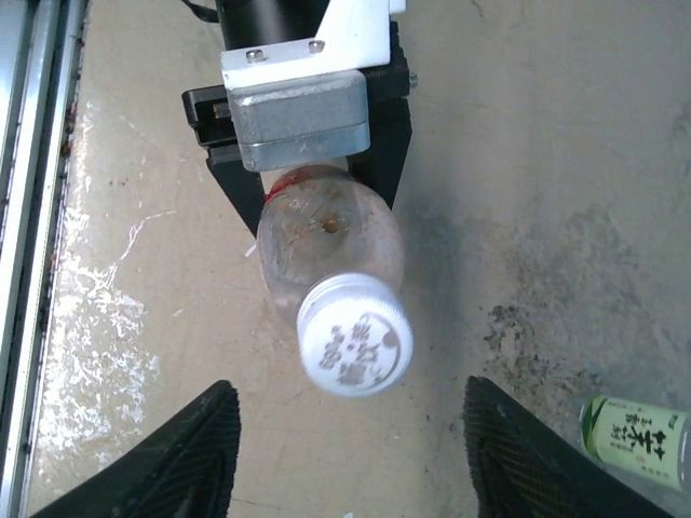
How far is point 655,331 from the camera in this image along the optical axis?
46.5 cm

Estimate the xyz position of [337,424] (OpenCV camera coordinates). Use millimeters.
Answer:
(-7, 143, 359)

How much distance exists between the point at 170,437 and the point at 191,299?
29.1 centimetres

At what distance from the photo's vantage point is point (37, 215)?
322mm

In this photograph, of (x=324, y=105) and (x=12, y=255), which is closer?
(x=324, y=105)

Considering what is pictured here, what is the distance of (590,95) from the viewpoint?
0.485 metres

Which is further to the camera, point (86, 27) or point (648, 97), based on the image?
point (648, 97)

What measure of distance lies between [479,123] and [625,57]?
0.236 metres

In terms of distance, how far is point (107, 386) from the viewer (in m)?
0.317

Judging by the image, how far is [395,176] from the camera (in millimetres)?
202

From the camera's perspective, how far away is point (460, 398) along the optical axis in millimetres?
392

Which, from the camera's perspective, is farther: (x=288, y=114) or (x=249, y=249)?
(x=249, y=249)

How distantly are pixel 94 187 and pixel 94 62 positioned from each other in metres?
0.106

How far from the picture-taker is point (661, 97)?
20.29 inches

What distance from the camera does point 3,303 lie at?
1.002 feet

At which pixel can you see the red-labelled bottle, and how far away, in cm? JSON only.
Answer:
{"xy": [329, 243], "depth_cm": 14.7}

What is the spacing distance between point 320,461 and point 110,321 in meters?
0.202

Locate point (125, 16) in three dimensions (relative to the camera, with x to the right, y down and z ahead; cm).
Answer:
(-18.7, -20.4, 35.7)
